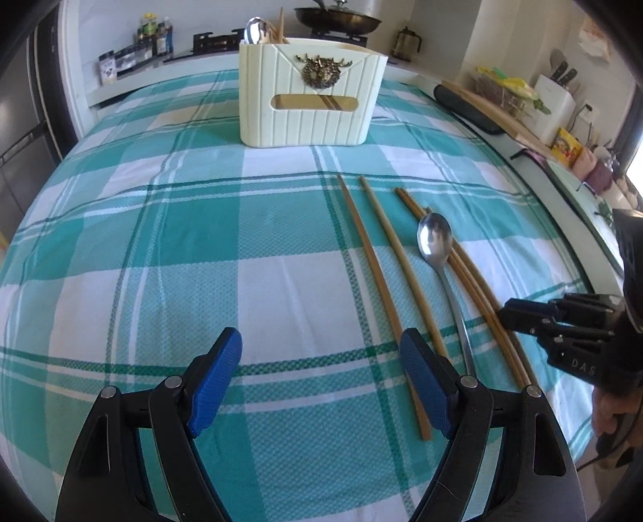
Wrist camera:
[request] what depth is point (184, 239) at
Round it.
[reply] Roughly 7 in.
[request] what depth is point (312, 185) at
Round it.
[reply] Roughly 9 in.
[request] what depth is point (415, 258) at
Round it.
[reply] Roughly 8 in.
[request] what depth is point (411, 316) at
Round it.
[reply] Roughly 6 in.
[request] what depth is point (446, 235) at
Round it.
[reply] Roughly 7 in.
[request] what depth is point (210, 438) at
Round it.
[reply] Roughly 4 in.
